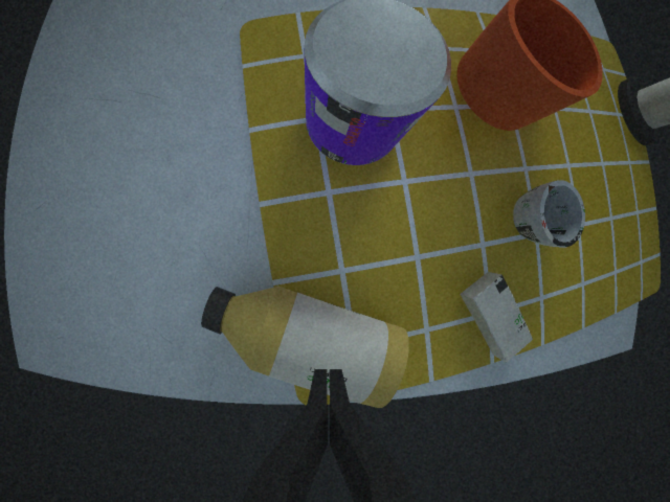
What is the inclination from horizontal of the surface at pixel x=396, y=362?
Roughly 25°.
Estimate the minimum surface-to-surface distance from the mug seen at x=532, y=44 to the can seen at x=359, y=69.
Roughly 63mm.
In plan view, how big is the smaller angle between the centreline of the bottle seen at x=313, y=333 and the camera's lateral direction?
Roughly 20°.
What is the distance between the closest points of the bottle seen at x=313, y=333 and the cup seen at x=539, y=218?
Roughly 128mm.
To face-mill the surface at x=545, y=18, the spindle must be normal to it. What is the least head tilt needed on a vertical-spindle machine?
Roughly 90°.
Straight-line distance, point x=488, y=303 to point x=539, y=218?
Roughly 77mm.
